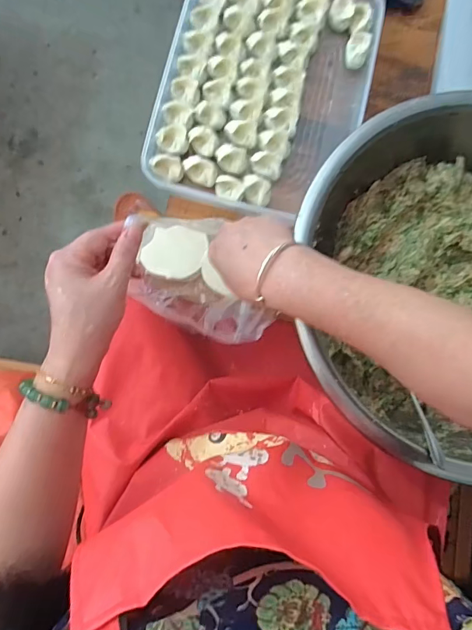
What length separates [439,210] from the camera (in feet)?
1.592

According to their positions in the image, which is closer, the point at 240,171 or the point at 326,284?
the point at 326,284

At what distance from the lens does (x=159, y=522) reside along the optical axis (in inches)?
9.59

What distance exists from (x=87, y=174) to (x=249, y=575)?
107.2cm

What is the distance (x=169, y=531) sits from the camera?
233 mm

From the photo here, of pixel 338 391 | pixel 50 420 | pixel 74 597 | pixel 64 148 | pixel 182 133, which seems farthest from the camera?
pixel 64 148

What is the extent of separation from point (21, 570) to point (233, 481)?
15.4 cm

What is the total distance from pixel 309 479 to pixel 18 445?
0.236 meters

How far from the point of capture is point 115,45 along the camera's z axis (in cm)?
118.6

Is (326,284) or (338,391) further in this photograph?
(338,391)

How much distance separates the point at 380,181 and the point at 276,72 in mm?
204

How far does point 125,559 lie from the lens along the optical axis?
0.773ft

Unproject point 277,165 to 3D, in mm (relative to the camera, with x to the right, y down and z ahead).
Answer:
(52, -187, 528)

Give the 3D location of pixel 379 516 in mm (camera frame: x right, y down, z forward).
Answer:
(106, 149, 302)

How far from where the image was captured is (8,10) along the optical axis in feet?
3.770

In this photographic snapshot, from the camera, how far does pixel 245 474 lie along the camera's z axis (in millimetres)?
331

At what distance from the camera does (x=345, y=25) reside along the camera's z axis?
0.579m

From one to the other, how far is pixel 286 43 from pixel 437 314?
45.3 cm

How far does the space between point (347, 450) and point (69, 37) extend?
1282mm

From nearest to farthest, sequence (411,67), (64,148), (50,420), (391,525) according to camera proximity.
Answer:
(391,525)
(50,420)
(411,67)
(64,148)

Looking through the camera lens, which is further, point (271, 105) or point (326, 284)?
point (271, 105)

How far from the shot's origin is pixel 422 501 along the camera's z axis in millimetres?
489

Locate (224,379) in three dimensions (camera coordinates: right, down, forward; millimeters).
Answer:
(-15, 89, 567)
